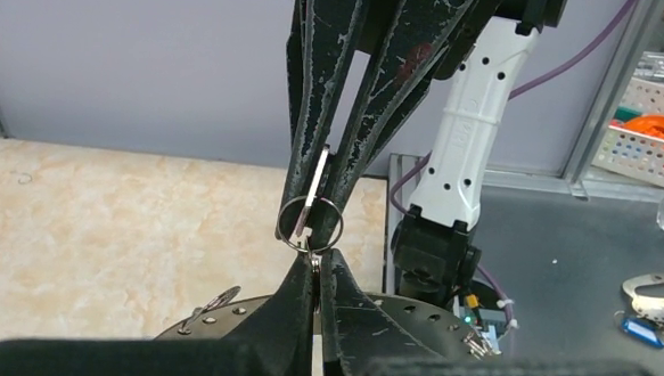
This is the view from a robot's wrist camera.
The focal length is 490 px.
From the lens, point (334, 220) is about 13.5 cm away.
Comparing point (603, 158) with point (565, 341), the nearer to the camera is point (565, 341).
The actual distance between point (334, 220) and point (579, 90) is close to 71.9 cm.
From the viewpoint of this photo, point (547, 182) is 80.4 cm away.
